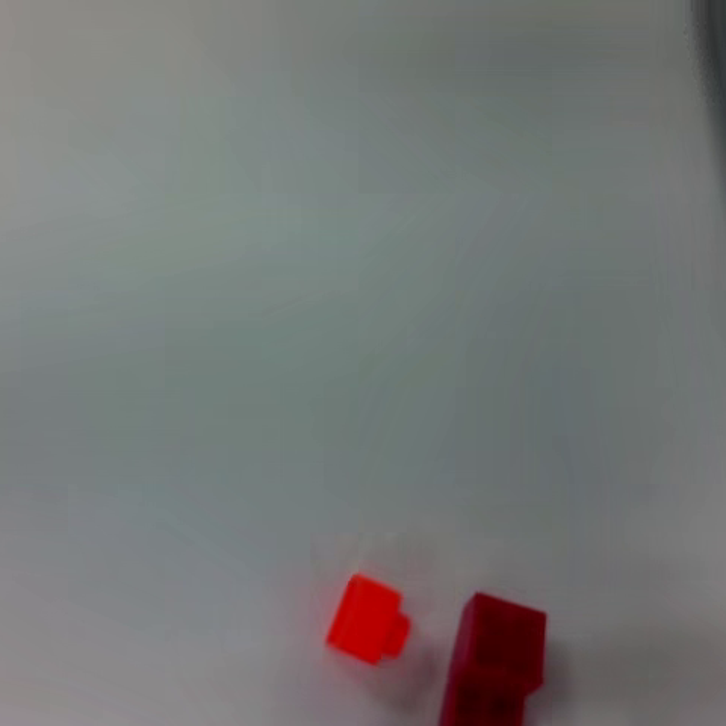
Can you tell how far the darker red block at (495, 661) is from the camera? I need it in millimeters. Approx. 198 mm
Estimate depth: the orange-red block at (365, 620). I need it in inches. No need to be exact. Approx. 8 in
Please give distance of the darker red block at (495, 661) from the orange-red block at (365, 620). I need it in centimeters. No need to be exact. Approx. 3 cm
